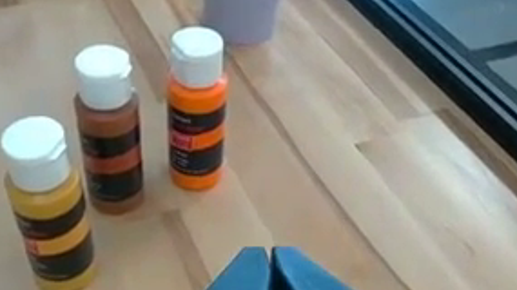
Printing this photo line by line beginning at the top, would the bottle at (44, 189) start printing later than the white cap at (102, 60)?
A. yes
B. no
A
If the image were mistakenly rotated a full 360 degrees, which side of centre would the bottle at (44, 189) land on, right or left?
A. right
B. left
B
